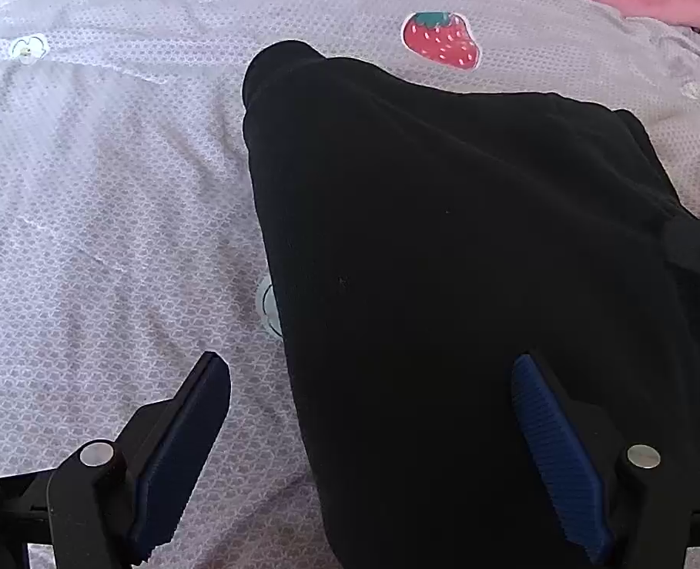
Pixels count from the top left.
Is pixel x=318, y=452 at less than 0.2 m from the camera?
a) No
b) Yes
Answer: b
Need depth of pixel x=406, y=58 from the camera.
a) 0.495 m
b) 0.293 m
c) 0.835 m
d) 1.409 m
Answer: b
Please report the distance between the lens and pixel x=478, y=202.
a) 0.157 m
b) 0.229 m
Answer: a
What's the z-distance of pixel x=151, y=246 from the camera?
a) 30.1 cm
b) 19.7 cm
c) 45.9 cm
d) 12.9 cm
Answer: b
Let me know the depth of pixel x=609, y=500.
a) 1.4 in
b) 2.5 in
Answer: b
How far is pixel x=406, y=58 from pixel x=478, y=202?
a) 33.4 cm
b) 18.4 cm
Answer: b
